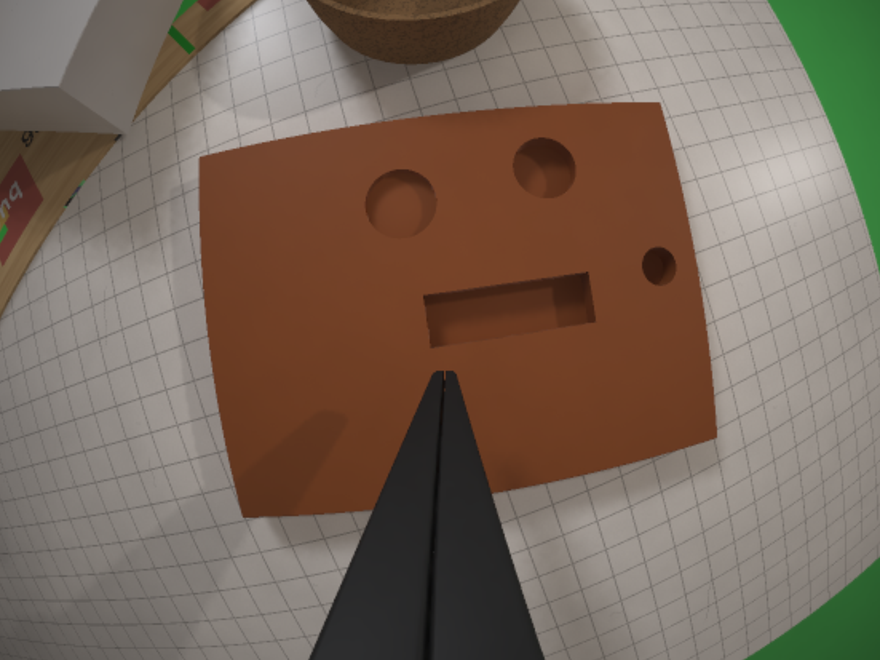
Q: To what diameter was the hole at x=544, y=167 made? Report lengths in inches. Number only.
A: 0.9
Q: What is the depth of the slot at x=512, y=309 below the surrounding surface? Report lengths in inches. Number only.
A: 0.4
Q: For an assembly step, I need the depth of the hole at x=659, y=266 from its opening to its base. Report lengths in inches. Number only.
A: 0.4
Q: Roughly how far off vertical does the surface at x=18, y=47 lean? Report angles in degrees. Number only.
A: 90
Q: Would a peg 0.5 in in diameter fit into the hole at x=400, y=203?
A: yes
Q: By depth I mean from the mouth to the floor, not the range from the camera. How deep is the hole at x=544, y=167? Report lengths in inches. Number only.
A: 0.3
